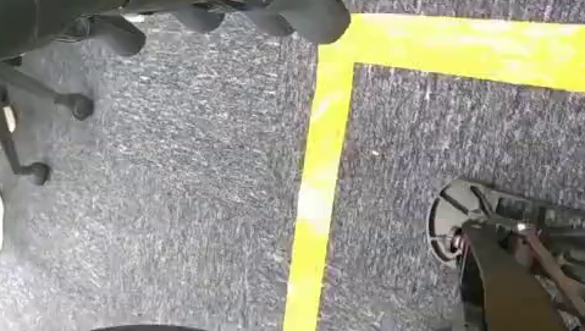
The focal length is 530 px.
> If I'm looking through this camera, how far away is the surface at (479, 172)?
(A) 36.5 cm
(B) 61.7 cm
(B) 61.7 cm
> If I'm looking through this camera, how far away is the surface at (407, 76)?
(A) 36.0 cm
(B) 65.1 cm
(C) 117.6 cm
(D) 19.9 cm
(B) 65.1 cm
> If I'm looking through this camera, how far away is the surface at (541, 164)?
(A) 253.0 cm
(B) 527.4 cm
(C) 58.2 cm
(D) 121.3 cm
(C) 58.2 cm
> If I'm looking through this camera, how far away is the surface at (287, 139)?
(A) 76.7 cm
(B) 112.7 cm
(A) 76.7 cm
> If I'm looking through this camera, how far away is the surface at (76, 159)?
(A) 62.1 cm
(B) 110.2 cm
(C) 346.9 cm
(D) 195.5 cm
(B) 110.2 cm
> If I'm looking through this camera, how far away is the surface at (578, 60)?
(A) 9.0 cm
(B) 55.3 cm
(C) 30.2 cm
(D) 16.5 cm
(B) 55.3 cm
